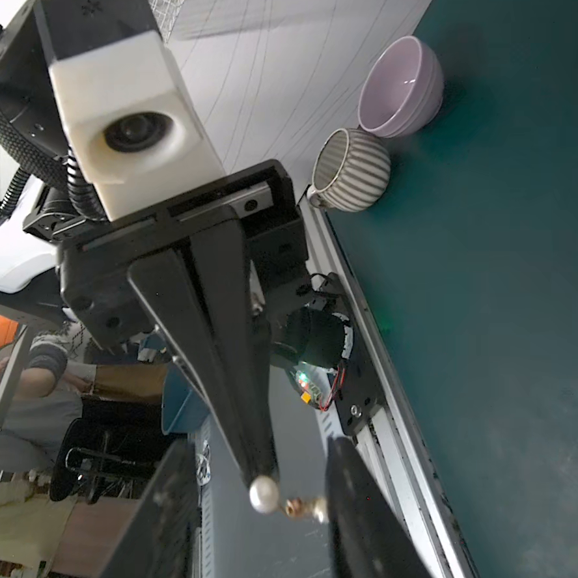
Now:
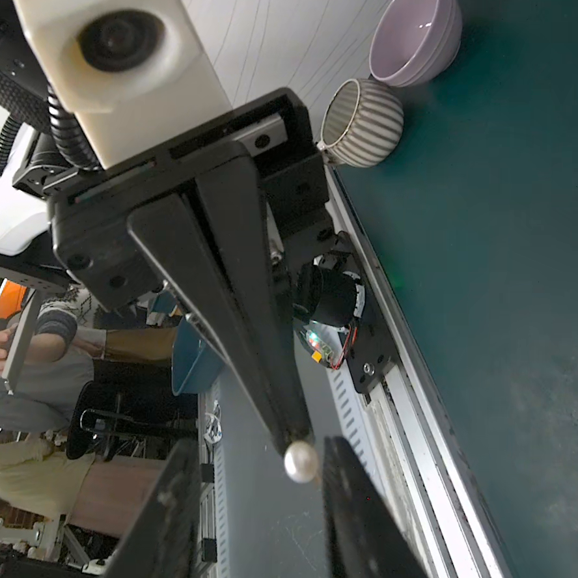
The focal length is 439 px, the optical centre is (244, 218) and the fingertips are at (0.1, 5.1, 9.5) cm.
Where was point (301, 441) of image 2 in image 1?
[266, 476]
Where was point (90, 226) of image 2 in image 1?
[95, 272]
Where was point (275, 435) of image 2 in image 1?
[244, 472]
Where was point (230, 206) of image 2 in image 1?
[218, 263]
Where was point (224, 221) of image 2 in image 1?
[212, 277]
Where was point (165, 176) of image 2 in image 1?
[163, 233]
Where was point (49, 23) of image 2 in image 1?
[83, 121]
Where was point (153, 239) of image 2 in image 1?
[149, 288]
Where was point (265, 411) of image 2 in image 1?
[237, 449]
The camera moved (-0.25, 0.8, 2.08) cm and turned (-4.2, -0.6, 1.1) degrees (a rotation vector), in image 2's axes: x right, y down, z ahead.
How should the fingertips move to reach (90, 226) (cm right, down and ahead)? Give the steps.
Same point in image 1: (95, 272)
Lens distortion: small, but non-square pixels can throw off triangulation
Depth ≈ 14.1 cm
Right of the camera = (x − centre x) × depth ÷ focal length = (90 − 244) × 14.1 ÷ 439 = -4.9 cm
Down from the camera = (y − centre y) × depth ÷ focal length = (226 − 218) × 14.1 ÷ 439 = 0.3 cm
Offset = (right, down, depth) − fingertips = (-4.9, 0.3, 14.1) − (0.1, 5.1, 9.5) = (-5.0, -4.8, 4.6) cm
If I closed now, would that point be between the fingertips? no
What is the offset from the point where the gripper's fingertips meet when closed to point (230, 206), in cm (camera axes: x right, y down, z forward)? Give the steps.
Same point in image 1: (218, 263)
Lens distortion: small, but non-square pixels can throw off triangulation
Depth ≈ 13.0 cm
Right of the camera = (x − centre x) × depth ÷ focal length = (230 − 244) × 13.0 ÷ 439 = -0.4 cm
Down from the camera = (y − centre y) × depth ÷ focal length = (206 − 218) × 13.0 ÷ 439 = -0.4 cm
Offset = (right, down, depth) − fingertips = (-0.4, -0.4, 13.0) − (0.1, 5.1, 9.5) = (-0.5, -5.5, 3.5) cm
If I closed now, would that point be between the fingertips? no
